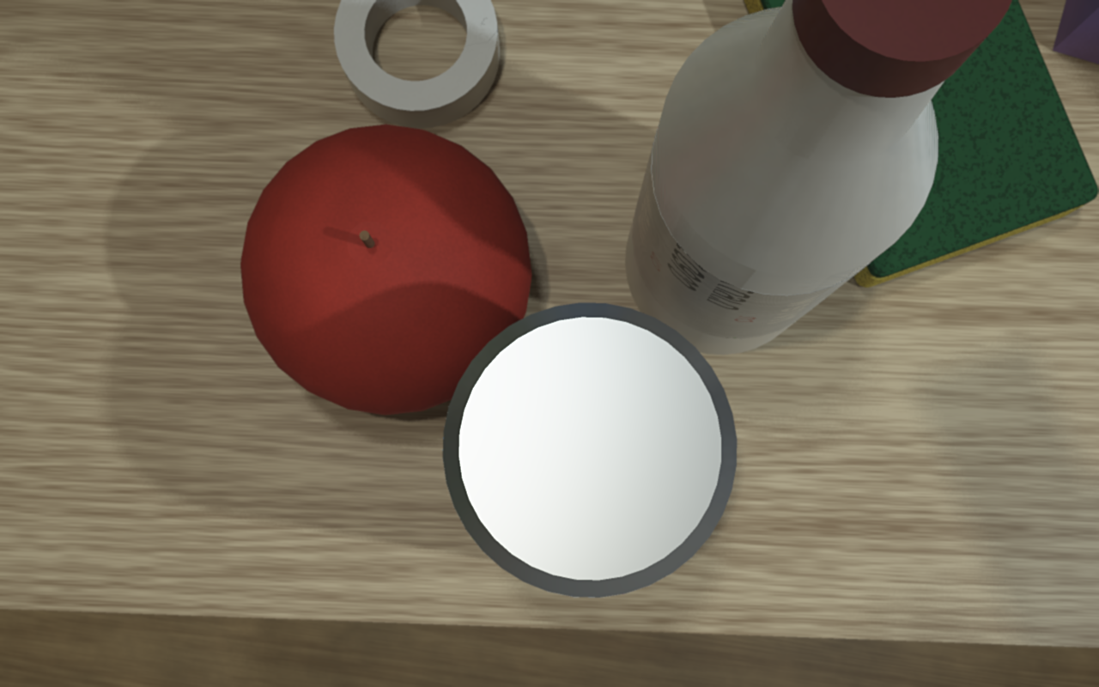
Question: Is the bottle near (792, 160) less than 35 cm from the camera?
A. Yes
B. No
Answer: A

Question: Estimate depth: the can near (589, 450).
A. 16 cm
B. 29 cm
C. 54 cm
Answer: B

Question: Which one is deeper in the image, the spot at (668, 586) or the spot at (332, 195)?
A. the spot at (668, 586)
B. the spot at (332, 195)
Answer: A

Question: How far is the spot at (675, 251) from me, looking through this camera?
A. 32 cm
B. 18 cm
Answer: A

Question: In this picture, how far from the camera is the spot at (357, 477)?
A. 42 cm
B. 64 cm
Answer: A

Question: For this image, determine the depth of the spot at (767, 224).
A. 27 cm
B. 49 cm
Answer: A

